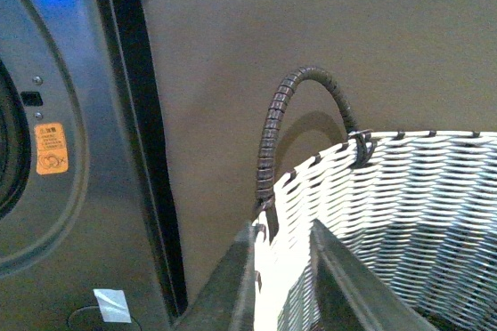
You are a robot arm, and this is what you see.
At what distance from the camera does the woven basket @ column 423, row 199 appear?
approximately 38.5 centimeters
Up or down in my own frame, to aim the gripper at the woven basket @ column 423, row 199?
down
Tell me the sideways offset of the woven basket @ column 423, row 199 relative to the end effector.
right by 18.7 centimeters
